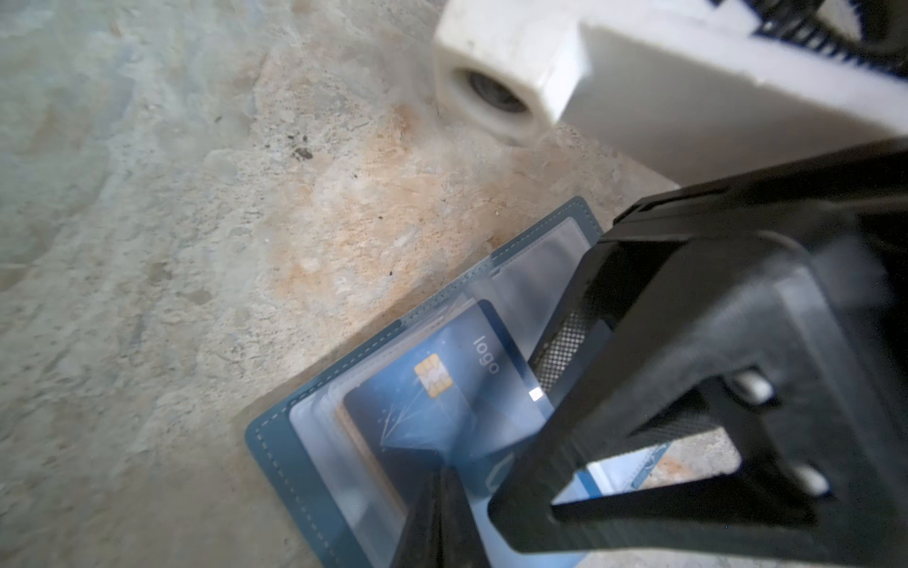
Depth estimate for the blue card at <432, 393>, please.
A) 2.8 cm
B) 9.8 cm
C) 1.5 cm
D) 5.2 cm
B)
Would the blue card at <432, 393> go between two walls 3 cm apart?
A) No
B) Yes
A)
